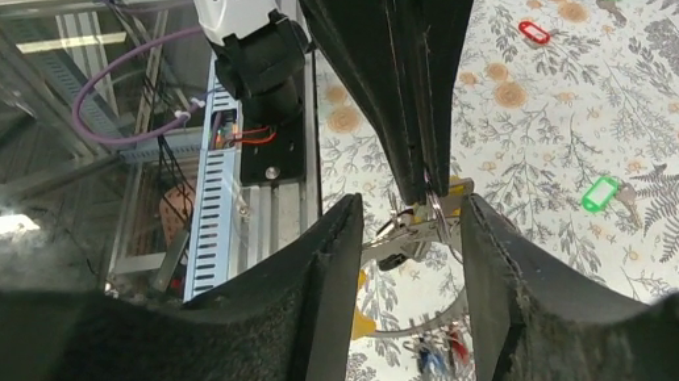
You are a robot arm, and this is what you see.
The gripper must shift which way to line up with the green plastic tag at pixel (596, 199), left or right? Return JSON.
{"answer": "right"}
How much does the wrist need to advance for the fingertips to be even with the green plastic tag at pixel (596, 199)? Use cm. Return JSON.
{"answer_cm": 21.9}
